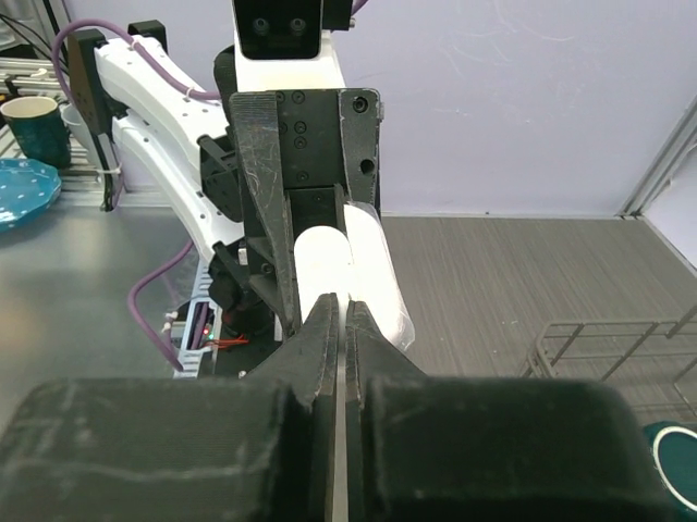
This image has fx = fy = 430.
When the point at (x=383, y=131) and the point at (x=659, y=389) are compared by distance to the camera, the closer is the point at (x=659, y=389).
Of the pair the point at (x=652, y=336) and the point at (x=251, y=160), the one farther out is the point at (x=652, y=336).
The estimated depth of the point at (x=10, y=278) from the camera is 59 cm.
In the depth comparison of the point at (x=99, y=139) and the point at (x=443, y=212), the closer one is the point at (x=99, y=139).
